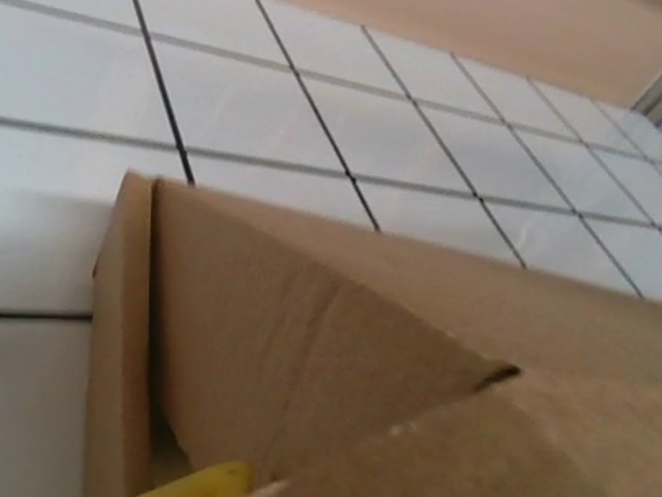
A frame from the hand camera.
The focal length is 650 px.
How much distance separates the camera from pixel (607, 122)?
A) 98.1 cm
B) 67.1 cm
B
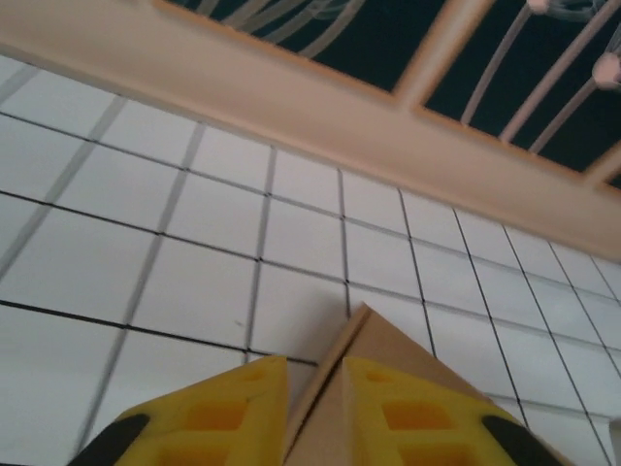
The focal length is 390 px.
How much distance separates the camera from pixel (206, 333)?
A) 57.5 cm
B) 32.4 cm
B
